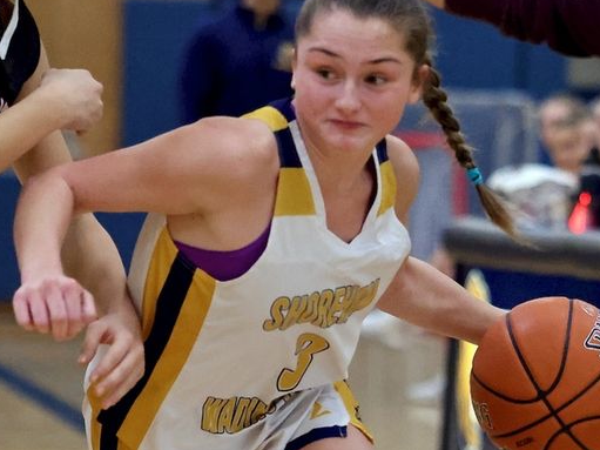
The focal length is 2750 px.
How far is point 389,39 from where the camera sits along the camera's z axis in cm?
578

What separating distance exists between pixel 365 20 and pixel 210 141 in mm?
444

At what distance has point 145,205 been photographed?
5586 mm

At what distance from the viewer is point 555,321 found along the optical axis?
6.41 meters

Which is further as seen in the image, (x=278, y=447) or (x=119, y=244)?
(x=119, y=244)

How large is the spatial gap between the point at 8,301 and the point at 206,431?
14.4 metres

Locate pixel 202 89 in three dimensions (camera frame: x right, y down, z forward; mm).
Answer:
(-539, -747, 15188)

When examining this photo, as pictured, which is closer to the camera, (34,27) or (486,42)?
(34,27)

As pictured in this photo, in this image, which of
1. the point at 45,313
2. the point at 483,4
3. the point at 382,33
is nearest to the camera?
the point at 45,313

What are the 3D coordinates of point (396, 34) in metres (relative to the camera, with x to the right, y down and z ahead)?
(0.20, -0.40, 5.81)

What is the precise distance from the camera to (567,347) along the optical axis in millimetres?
6329

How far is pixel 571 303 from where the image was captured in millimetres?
6467

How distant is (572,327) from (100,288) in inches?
44.9

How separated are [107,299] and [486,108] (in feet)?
44.6

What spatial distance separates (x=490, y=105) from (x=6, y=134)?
14.4 meters

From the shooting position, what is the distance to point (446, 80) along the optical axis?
2144 cm

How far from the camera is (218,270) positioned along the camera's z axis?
5782 millimetres

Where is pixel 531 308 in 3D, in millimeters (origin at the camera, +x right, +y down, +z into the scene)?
(547, 197, 6500)

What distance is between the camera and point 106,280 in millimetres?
6001

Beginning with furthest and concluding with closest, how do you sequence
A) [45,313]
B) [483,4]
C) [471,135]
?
[471,135] → [483,4] → [45,313]

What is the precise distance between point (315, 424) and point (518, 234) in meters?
0.84

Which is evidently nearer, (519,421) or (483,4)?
(519,421)

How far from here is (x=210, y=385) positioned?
605cm
